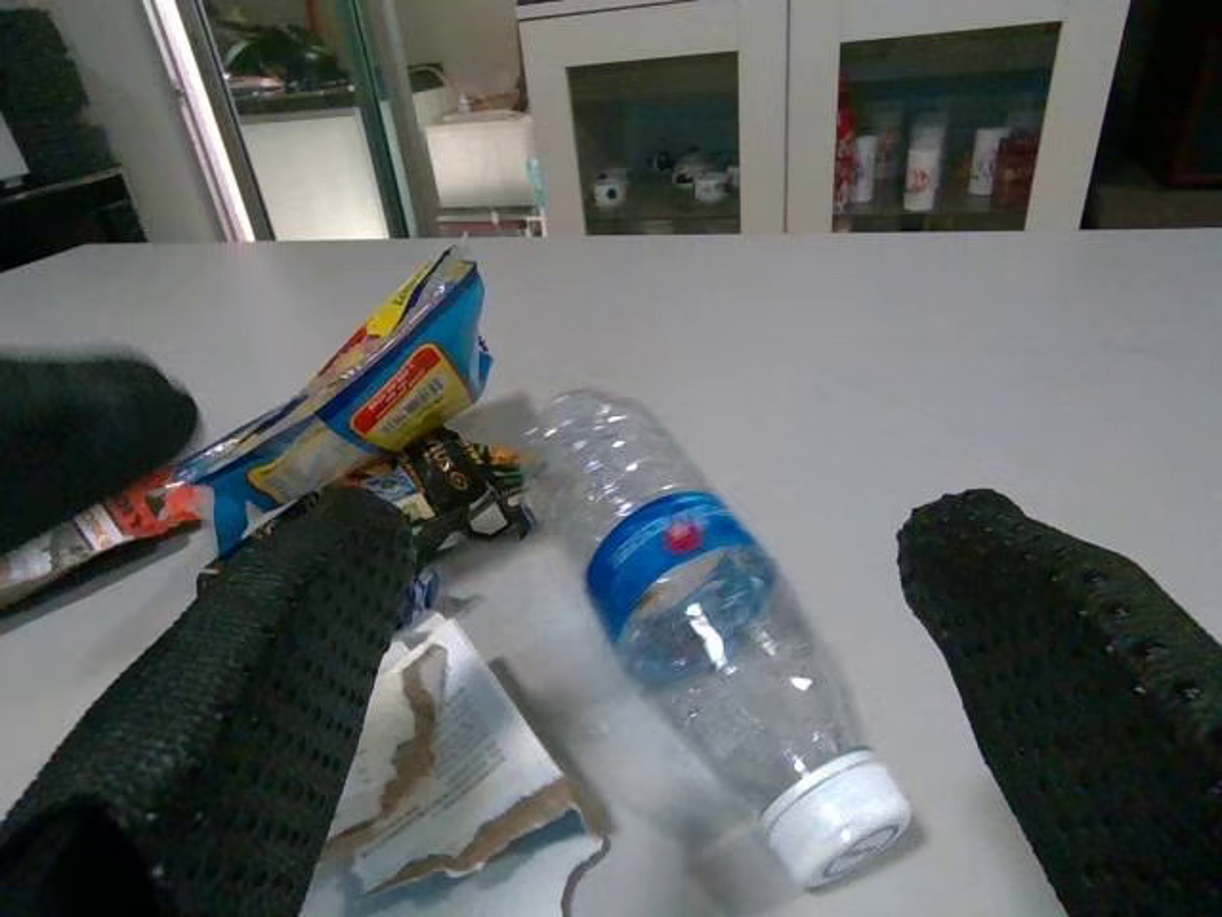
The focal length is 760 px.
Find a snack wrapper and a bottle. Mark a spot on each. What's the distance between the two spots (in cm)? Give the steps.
Snack wrapper: pixel (413, 367), depth ≈ 25.4 cm
Bottle: pixel (701, 619), depth ≈ 19.8 cm
Offset across the image ≈ 11.5 cm
Depth offset = 25.4 - 19.8 = 5.6 cm
Distance = sqrt(offset across the image^2 + depth offset^2) = sqrt(11.5^2 + 5.6^2) = 12.8 cm
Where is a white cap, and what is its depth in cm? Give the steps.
Position in the image: (846, 810)
Edge pixels: (779, 855), (892, 780)
Span in the image = sqrt((892 - 779)^2 + (855 - 780)^2) = 136 px
True span ≈ 3.0 cm
Depth = focal length * true span / span in the image = 760 * 3.0 / 136 = 16.8 cm
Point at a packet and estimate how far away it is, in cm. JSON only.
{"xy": [155, 507], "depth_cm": 31.8}
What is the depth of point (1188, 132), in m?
0.831
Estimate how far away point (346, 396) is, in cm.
24.2
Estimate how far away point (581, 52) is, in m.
0.945
